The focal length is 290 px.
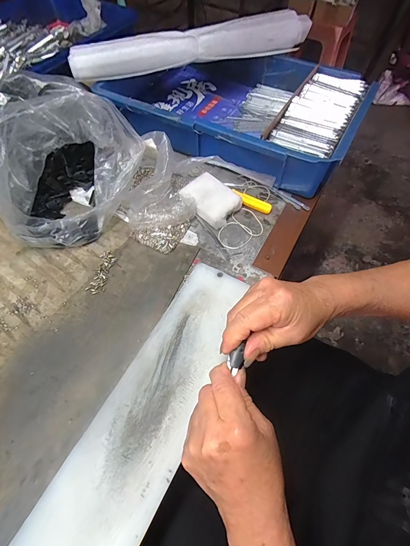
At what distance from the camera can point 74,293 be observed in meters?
0.368

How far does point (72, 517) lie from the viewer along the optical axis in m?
0.243

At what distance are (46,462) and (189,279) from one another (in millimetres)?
237

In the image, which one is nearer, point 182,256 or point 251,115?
point 182,256

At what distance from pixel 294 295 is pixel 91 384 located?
9.11 inches

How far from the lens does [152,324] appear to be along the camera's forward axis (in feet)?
1.140

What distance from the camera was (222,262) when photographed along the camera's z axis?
1.297 feet

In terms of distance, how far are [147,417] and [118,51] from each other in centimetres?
54.0

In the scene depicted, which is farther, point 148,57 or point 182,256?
point 148,57

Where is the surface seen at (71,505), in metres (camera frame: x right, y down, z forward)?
(-0.114, 0.199, 0.246)

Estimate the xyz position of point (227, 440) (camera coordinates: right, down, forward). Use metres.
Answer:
(0.016, 0.118, 0.203)

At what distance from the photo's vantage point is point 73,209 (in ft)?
1.450

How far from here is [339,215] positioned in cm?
126.0

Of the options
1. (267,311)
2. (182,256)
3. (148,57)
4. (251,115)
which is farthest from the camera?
(251,115)

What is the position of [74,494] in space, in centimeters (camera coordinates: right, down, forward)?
(-11.3, 19.2, 25.0)

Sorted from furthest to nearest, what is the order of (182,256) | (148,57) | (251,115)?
(251,115), (148,57), (182,256)

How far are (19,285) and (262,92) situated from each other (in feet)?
1.846

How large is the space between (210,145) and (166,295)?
10.00 inches

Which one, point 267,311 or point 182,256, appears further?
point 182,256

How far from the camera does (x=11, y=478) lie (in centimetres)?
26.5

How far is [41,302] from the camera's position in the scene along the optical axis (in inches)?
14.16

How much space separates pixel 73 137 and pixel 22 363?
321mm

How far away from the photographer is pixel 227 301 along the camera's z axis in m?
0.353
